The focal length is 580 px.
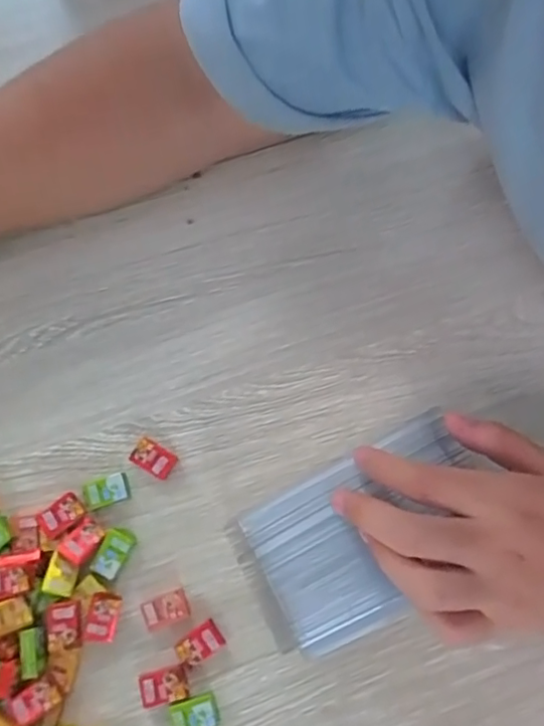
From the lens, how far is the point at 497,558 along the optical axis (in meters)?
0.27

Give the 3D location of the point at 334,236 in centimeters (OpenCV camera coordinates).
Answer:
(4.3, -8.7, 39.6)

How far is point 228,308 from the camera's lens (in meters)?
0.39

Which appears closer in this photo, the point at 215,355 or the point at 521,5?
the point at 521,5

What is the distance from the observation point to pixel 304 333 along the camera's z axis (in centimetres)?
38.3

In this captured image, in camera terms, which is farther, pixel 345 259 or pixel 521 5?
pixel 345 259

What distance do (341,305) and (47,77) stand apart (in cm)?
22.8

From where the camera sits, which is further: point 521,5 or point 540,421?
point 540,421

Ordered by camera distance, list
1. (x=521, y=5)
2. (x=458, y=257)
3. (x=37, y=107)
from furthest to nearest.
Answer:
(x=458, y=257) > (x=37, y=107) > (x=521, y=5)

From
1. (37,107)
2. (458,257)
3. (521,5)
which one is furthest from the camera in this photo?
(458,257)

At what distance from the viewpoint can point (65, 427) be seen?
0.38 metres

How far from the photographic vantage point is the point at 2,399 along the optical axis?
1.261 feet

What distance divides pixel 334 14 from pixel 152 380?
0.23m

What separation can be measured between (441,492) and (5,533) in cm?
25.7

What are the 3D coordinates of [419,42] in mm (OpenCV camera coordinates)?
(74, -160, 290)

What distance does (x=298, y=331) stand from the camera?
0.38m

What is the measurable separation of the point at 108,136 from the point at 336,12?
15.7 centimetres

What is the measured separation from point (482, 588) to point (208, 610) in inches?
6.44

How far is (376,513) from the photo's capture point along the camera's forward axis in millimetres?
282

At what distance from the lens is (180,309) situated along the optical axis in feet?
1.28

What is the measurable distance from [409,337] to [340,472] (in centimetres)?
11.0

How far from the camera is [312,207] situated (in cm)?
40.0

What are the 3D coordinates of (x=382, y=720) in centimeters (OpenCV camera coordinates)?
(6.3, 20.5, 32.8)
